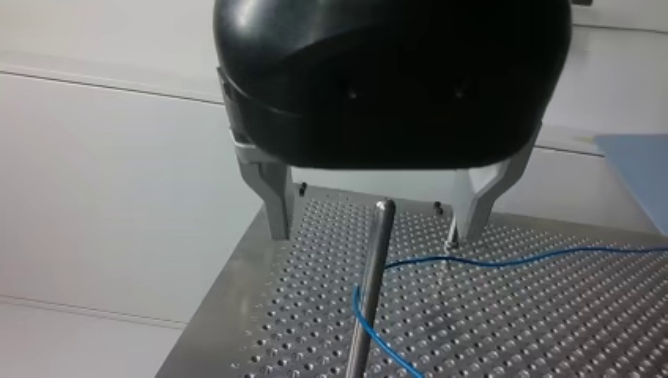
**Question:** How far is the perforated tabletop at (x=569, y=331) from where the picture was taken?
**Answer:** The perforated tabletop at (x=569, y=331) sits about 0.45 meters away.

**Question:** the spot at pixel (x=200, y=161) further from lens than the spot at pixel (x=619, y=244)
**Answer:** Yes

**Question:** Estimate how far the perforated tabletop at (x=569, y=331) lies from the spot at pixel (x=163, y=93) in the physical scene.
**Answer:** Just about 1.06 meters.

